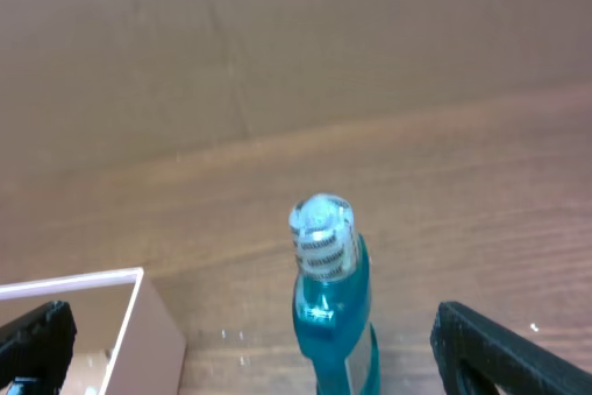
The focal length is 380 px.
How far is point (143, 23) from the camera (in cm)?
52.8
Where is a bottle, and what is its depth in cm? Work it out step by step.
Position in the image: (335, 331)
Endpoints: (293, 299), (370, 292)
Size in the image = √((370 − 293)² + (299 − 292)²) = 77 px
Actual size ≈ 4.0 cm
Distance from the camera = focal length × actual size / size in the image = 380 × 4.0 / 77 = 19.7 cm
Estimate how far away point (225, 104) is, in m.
0.59
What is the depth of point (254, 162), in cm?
56.6
